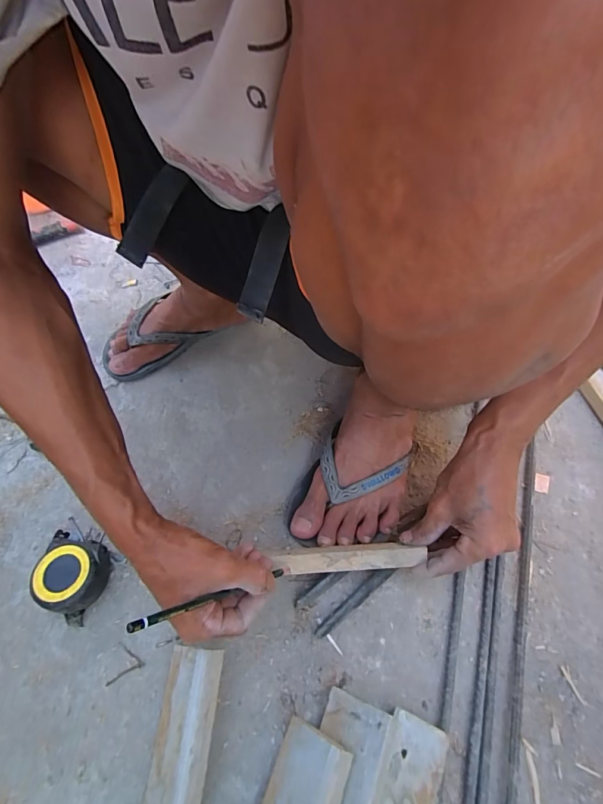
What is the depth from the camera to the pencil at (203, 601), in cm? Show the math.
Edge pixels: (125, 630), (283, 571)
Actual size parallel to the image plane: about 14.6 cm
Apparent size = sqrt((283 - 125)^2 + (630 - 571)^2) = 169 px
Focal length: about 390 px
Distance from the camera = focal length * actual size / apparent size = 390 * 14.6 / 169 = 33.7 cm
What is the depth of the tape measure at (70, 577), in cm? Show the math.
Edge pixels: (94, 539), (48, 611)
Actual size parallel to the image plane: about 9.3 cm
Apparent size = sqrt((94 - 48)^2 + (611 - 539)^2) = 85 px
Distance from the camera = focal length * actual size / apparent size = 390 * 9.3 / 85 = 42.7 cm
